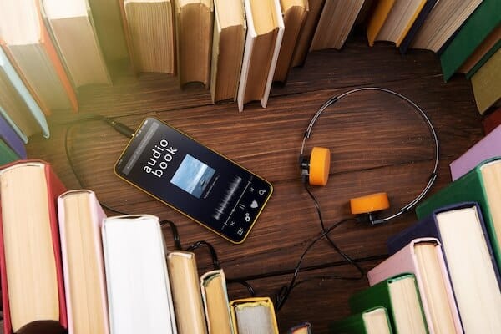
<question>Quick check: width of the headphones at [372, 200]? Spell it out.</question>
<answer>five inches</answer>
<question>Quick check: width of the headphone headband at [422, 115]? Spell it out.</question>
<answer>five inches</answer>
<question>Quick check: width of the smartphone at [193, 180]? Spell it out.</question>
<answer>three inches</answer>
<question>What's the depth of the orange ear cup at [319, 166] in this frame? Spell it out.</question>
<answer>thirty-four inches</answer>
<question>Give the true size of the smartphone at [193, 180] along its longest axis. Spell it out.</question>
<answer>six inches</answer>
